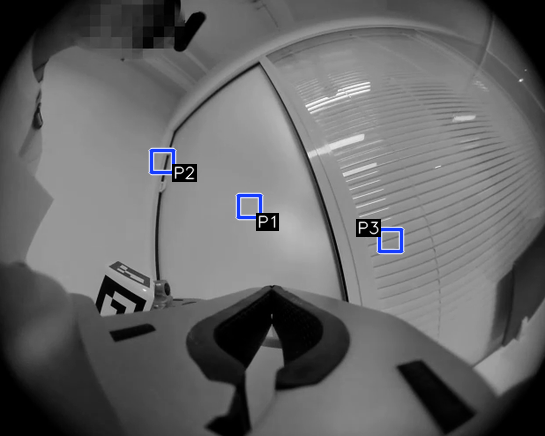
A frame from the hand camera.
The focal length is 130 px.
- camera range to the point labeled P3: 0.208 meters
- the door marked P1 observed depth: 0.387 meters
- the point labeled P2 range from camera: 0.814 meters
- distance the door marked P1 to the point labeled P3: 0.357 meters
